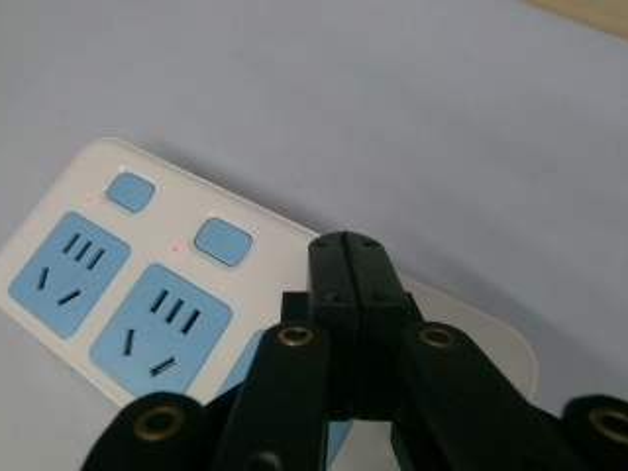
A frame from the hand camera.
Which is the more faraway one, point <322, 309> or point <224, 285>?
point <224, 285>

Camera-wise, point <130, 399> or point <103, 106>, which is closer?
point <130, 399>

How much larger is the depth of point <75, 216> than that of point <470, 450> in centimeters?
~9.7 cm

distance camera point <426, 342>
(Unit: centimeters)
~6.8 cm

